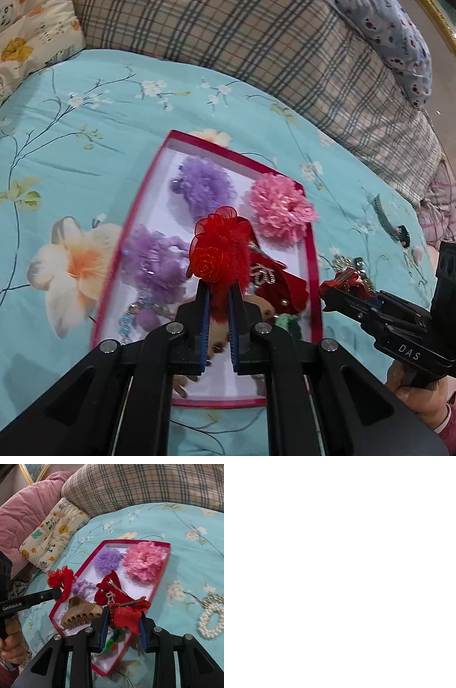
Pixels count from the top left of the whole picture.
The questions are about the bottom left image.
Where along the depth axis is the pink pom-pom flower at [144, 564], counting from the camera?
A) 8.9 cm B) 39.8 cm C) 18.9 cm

C) 18.9 cm

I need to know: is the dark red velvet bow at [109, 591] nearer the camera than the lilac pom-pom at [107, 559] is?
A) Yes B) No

A) Yes

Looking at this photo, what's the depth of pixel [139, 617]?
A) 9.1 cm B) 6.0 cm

A) 9.1 cm

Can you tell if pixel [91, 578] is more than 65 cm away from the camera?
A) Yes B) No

B) No

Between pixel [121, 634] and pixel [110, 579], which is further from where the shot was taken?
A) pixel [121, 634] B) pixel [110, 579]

B) pixel [110, 579]

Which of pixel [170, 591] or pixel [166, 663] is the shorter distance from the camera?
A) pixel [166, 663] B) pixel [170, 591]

A) pixel [166, 663]

